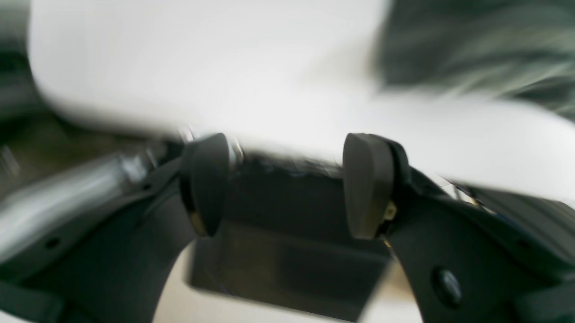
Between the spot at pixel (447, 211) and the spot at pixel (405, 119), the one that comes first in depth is the spot at pixel (447, 211).
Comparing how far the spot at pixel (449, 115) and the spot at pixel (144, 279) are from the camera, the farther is the spot at pixel (449, 115).
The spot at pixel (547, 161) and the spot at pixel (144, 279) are 10.3 inches apart.
